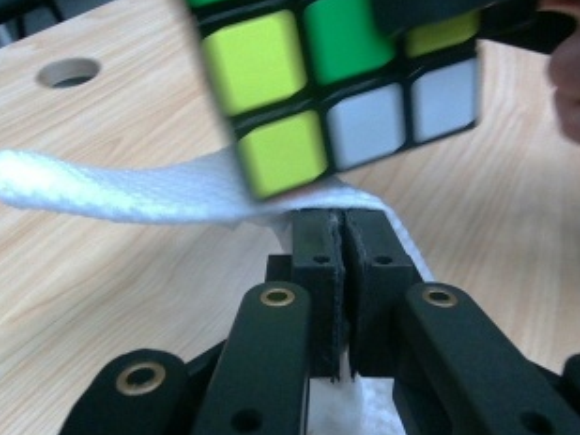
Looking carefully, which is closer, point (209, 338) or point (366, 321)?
point (366, 321)

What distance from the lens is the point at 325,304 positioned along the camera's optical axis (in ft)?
0.259

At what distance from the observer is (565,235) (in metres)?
0.220

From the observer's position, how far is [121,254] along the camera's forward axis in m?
0.212

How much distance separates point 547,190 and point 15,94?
0.381 metres

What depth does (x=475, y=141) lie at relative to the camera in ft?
0.906

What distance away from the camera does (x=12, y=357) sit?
17.5 cm

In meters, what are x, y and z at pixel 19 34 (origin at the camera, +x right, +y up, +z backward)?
(-0.745, 0.505, -1.131)

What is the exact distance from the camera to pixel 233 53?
0.074 metres

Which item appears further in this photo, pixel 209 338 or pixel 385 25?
pixel 209 338

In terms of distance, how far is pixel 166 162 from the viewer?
26.1 centimetres

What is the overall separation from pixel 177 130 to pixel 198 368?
241 millimetres

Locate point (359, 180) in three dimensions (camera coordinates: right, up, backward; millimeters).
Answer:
(43, 22, -250)

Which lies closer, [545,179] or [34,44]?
[545,179]

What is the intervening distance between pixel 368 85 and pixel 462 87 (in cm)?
2.2

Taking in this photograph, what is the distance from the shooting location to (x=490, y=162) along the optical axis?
0.858 feet

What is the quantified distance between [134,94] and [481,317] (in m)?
0.310
